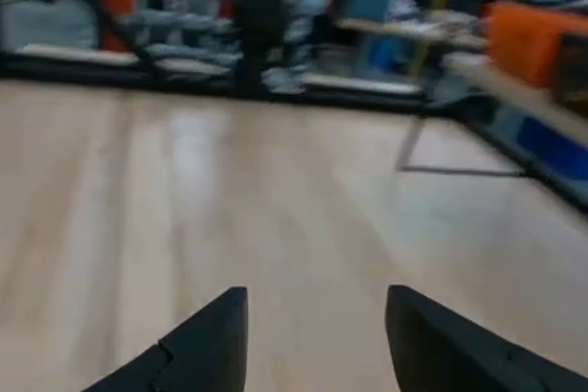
Align with the orange bin near [528, 28]: left or right? Return JSON.
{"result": "right"}
Teleop check: in the wrist view, should I jog up or down to line up with the orange bin near [528, 28], and how far in m? Round it. Return JSON. Use signs: + is down.
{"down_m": -0.08}
How far does the TCP still need to travel forward to reach the level of the orange bin near [528, 28] in m? Round it. Return JSON.
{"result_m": 0.36}
